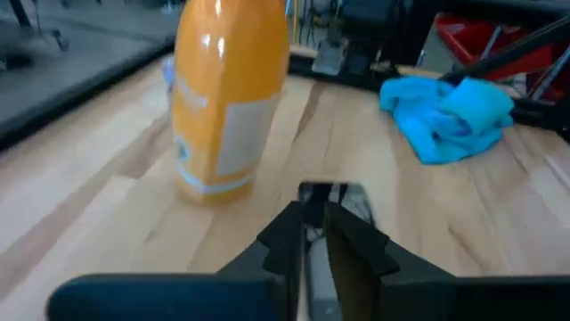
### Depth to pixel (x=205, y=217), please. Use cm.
28 centimetres or so.

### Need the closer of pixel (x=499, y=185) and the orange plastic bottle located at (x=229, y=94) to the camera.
the orange plastic bottle located at (x=229, y=94)

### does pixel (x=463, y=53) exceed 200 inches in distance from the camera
No

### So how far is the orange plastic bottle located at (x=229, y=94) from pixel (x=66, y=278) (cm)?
Around 19 centimetres, point to point.

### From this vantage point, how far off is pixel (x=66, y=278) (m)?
Depth: 0.22 metres.

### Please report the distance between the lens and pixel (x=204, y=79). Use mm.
I'd say 199 millimetres.

